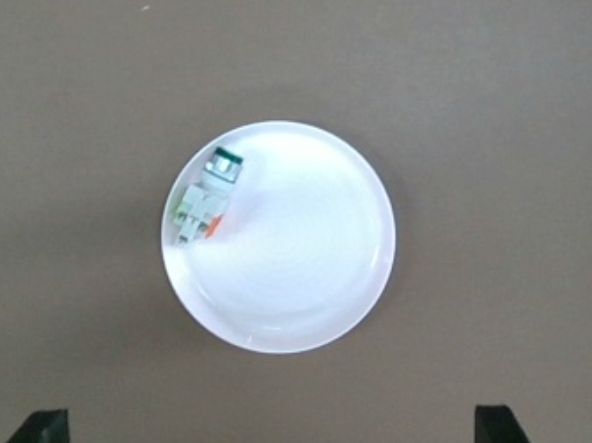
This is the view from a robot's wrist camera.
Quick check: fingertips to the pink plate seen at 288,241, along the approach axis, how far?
0.390 metres
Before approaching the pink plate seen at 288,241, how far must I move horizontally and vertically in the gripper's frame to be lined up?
left by 0.009 metres; down by 0.043 metres
